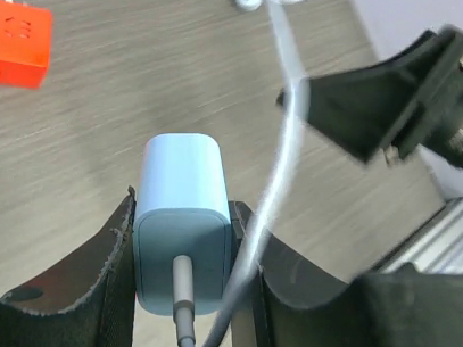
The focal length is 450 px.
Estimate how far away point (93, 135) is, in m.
0.477
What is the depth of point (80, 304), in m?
0.062
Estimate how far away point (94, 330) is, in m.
0.067
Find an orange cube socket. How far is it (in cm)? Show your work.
Location: (15, 44)
Endpoints: (10, 85), (19, 3)
Apparent size = √((19 − 10)² + (85 − 3)²) = 82 px
Physical size ≈ 7.8 cm
Depth = focal length × physical size ÷ apparent size = 450 × 7.8 ÷ 82 = 42.8 cm
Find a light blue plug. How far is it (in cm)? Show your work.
Location: (181, 209)
Endpoints: (133, 224), (230, 224)
Apparent size = 230 − 133 = 97 px
Physical size ≈ 2.5 cm
Depth = focal length × physical size ÷ apparent size = 450 × 2.5 ÷ 97 = 11.6 cm
